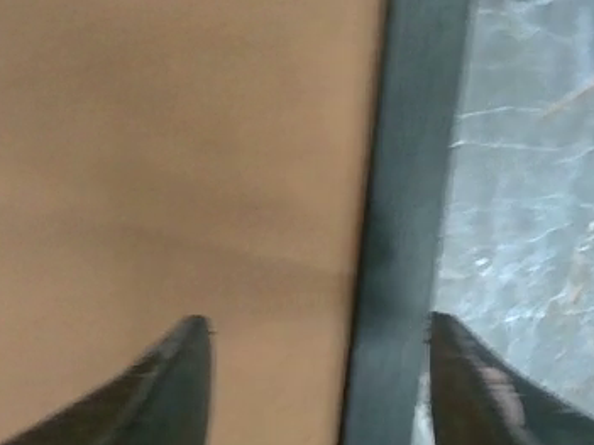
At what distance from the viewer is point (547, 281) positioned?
20.3 centimetres

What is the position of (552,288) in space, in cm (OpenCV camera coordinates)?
(7.2, 1.9, 20.3)

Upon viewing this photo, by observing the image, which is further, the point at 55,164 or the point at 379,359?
the point at 379,359

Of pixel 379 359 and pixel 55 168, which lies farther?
pixel 379 359

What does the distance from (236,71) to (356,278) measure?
60 mm

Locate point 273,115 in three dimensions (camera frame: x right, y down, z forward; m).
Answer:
(-0.005, -0.025, 0.176)

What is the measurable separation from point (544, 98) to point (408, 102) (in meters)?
0.04

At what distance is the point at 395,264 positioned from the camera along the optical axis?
188 mm

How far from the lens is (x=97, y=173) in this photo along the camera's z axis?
0.17 meters

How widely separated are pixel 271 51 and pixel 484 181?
0.220ft

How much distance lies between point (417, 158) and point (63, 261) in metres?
0.09

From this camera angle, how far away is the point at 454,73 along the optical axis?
180 millimetres

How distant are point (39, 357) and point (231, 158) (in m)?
0.07

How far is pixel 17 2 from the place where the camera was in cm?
16.3

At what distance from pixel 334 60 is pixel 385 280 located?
57 mm

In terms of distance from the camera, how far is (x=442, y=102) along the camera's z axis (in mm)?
181

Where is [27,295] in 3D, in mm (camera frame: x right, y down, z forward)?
(-66, 18, 181)

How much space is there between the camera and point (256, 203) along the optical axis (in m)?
0.18

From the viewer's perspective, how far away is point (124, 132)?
17.2cm

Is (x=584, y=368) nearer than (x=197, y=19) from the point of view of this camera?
No

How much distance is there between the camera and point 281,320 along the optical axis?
19.1 cm
